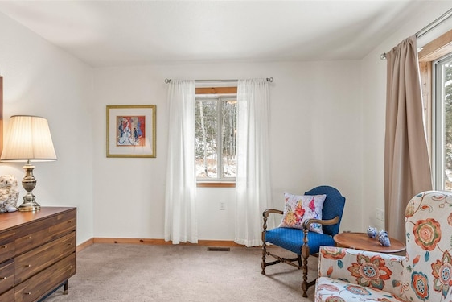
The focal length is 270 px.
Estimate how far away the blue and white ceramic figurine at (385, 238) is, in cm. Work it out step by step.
Edges: (382, 229), (388, 246)
Real size ≈ 14.1 cm
Size in the image = √((388 - 382)² + (246 - 229)²) = 18 px
Distance from the camera = focal length · real size / size in the image = 270 · 14.1 / 18 = 211.5 cm
